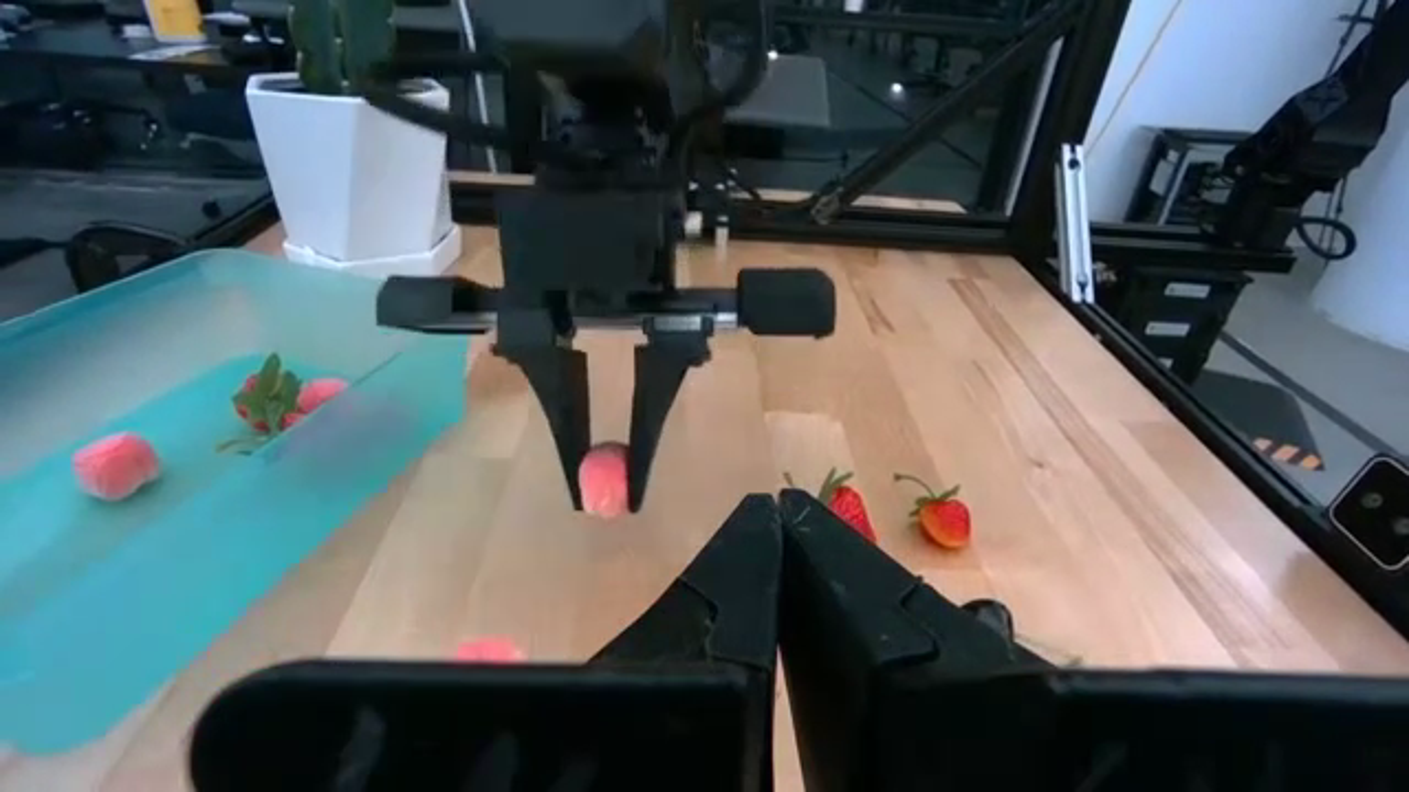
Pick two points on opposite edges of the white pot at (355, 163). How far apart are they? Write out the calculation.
Real size ≈ 12.0 cm
Opposite edges: (272, 182), (443, 162)
Size in the image = √((443 - 272)² + (182 - 162)²) = 172 px
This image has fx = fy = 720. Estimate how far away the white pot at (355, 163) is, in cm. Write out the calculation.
Distance from the camera = focal length · real size / size in the image = 720 · 12.0 / 172 = 50.2 cm
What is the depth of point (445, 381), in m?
0.392
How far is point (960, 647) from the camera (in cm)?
6.0
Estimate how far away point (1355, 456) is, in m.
2.078
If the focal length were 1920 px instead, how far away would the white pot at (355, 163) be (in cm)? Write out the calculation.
Distance from the camera = focal length · real size / size in the image = 1920 · 12.0 / 172 = 134.0 cm
